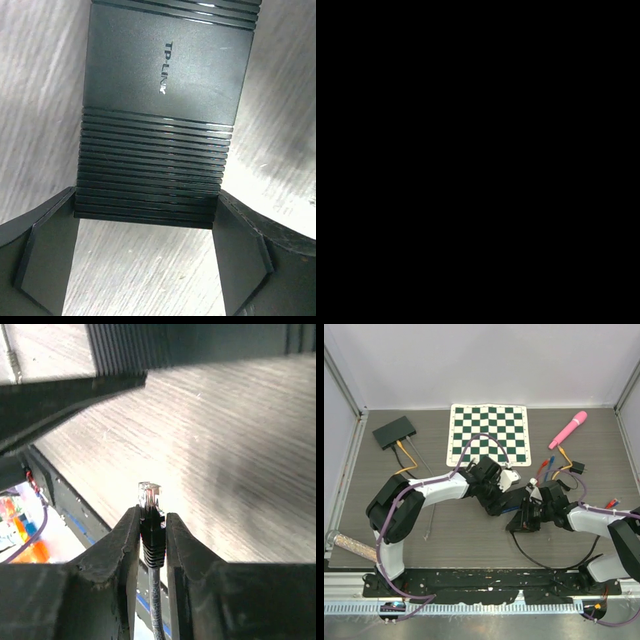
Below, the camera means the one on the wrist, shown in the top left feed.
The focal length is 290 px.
[INFO] Euclidean distance to the black ribbed plastic network switch located at [166, 72] from fingertips: 2.5 inches
